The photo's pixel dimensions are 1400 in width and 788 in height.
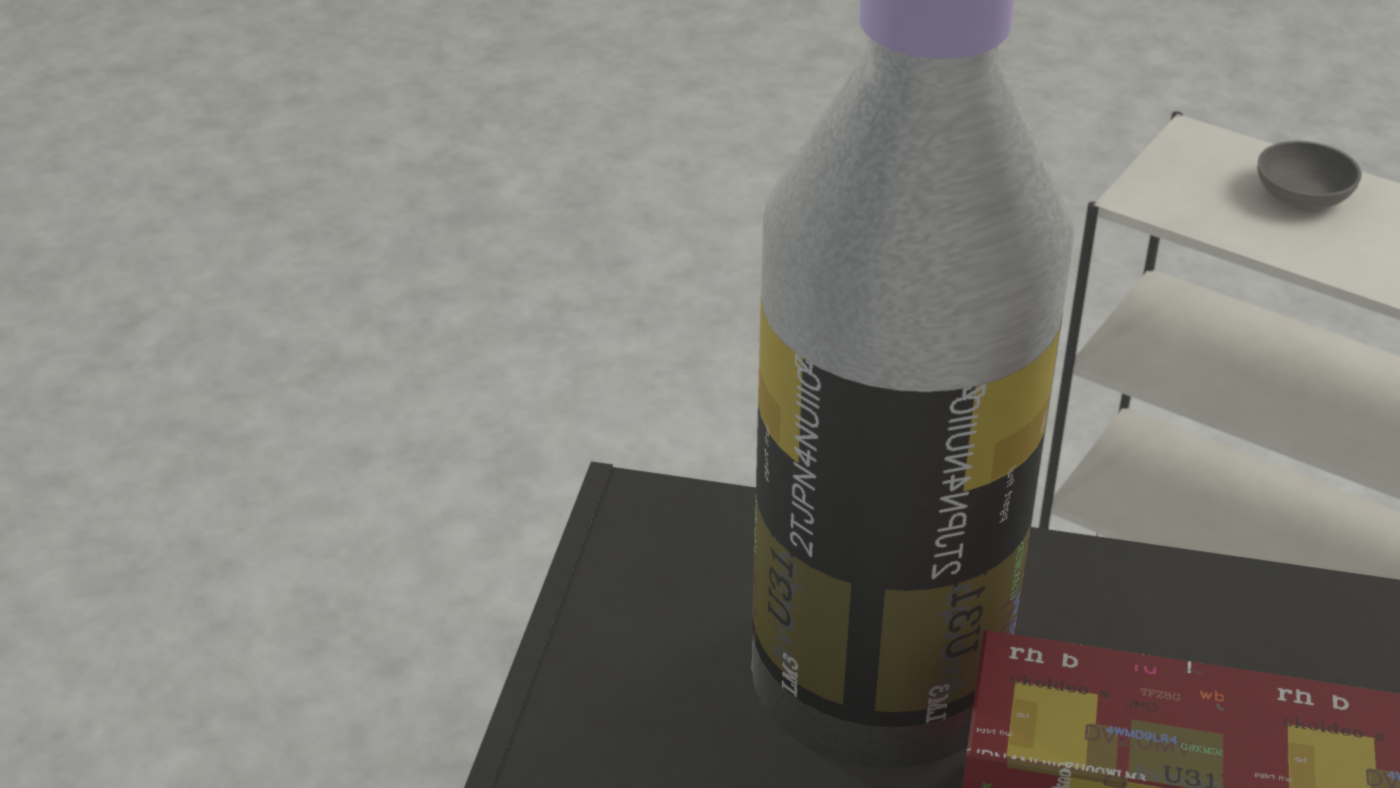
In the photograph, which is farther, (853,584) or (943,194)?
(853,584)

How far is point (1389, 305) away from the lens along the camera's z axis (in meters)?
1.487

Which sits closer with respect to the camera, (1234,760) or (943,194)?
(943,194)

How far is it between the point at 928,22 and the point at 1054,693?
15.6cm

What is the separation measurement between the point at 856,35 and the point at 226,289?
126.6cm

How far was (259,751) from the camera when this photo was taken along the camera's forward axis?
2231 mm

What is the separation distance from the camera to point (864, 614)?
0.444m

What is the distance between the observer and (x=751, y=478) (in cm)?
259.5

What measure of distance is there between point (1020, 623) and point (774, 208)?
161mm

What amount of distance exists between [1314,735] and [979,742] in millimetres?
73

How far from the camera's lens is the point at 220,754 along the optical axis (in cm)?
222.8

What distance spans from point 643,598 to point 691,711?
0.138ft

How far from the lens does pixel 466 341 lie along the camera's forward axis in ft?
9.270

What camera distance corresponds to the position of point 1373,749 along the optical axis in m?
0.420

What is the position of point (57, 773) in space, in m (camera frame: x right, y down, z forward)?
(-0.731, 0.431, 2.206)

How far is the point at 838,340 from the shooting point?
0.399 meters

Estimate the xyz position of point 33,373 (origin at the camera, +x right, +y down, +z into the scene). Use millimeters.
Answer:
(-951, -29, 2767)

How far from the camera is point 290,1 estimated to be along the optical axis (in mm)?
3625

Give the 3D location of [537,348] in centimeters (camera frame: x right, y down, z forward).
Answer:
(-23.6, -6.6, 281.3)

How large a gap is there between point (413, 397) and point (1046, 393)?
2351mm
